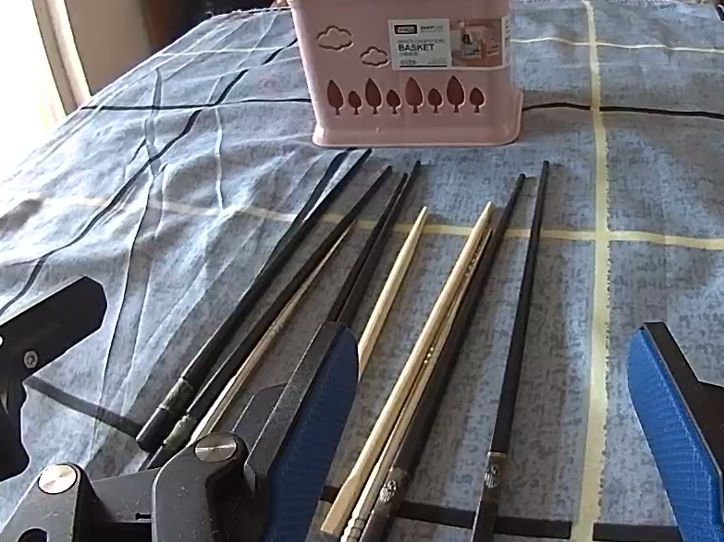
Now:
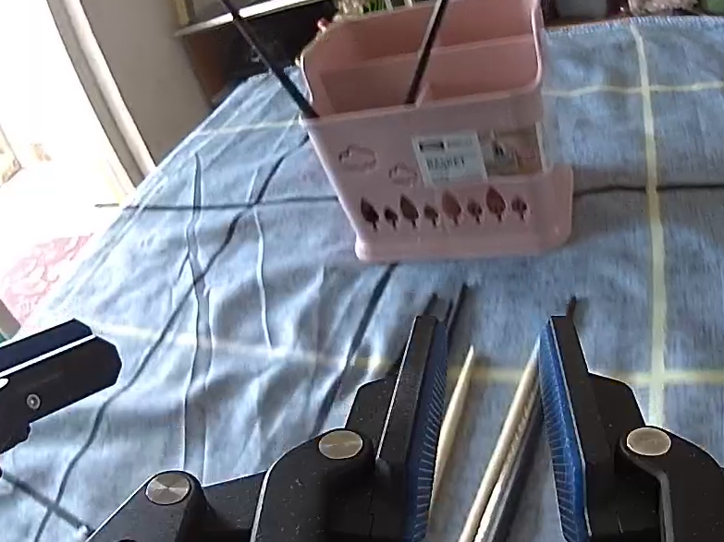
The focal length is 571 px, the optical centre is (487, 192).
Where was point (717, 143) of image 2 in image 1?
[657, 82]
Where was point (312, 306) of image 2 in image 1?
[269, 175]
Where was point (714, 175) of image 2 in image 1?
[653, 104]
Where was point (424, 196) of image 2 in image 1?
[390, 81]
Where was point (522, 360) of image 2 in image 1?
[472, 219]
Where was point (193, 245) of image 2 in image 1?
[151, 133]
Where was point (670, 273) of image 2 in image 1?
[612, 163]
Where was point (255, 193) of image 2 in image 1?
[216, 96]
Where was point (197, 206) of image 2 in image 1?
[156, 106]
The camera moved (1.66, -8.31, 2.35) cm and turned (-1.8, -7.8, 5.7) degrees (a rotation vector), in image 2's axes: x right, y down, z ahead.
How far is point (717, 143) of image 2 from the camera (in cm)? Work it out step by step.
Same point in image 1: (657, 82)
Lens distortion: too large to triangulate
Depth ≈ 39.4 cm
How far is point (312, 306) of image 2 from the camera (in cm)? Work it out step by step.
Same point in image 1: (269, 175)
Lens distortion: too large to triangulate
Depth ≈ 34.7 cm
